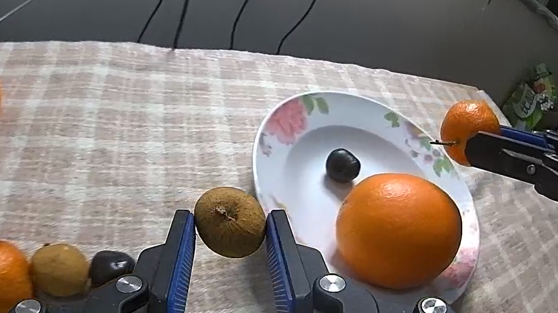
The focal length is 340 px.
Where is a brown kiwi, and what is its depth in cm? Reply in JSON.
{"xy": [229, 222], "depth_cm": 11.2}
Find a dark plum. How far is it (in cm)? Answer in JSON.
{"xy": [343, 164], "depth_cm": 22.0}
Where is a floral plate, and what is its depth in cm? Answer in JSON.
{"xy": [292, 119], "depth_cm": 23.3}
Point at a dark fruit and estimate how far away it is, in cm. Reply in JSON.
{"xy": [110, 265], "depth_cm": 14.3}
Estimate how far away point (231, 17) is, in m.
0.450
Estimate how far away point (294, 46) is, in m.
0.498
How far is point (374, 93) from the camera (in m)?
0.342
